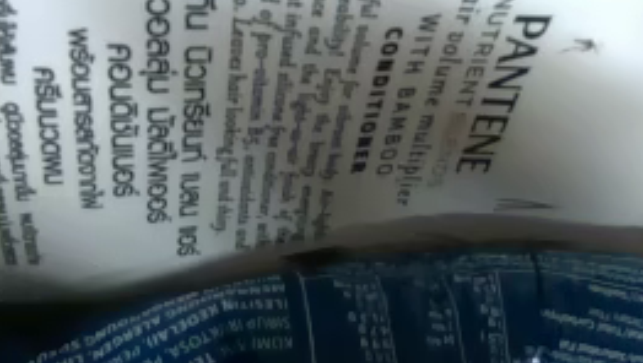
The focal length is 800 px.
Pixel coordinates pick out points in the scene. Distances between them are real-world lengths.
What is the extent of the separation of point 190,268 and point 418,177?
0.086ft

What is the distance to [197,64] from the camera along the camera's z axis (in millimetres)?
72

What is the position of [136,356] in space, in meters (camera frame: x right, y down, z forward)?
(-0.019, 0.018, 0.081)

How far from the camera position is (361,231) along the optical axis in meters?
0.087

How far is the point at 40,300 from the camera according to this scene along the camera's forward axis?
0.092 meters

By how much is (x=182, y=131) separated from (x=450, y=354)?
0.115ft

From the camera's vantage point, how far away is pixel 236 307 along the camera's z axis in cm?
8.2

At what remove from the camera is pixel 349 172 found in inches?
3.23

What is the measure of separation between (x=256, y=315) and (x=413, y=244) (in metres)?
0.020

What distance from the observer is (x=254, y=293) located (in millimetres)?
83

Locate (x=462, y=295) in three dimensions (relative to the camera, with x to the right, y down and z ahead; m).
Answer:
(0.015, 0.012, 0.083)

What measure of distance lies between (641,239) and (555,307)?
0.017 meters

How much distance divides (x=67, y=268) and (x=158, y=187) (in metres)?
0.015

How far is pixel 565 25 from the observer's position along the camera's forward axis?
7.6 cm

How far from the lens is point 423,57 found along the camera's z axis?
0.247 ft

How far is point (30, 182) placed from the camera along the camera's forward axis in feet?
0.252

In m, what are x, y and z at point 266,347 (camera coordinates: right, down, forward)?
(-0.005, 0.017, 0.081)
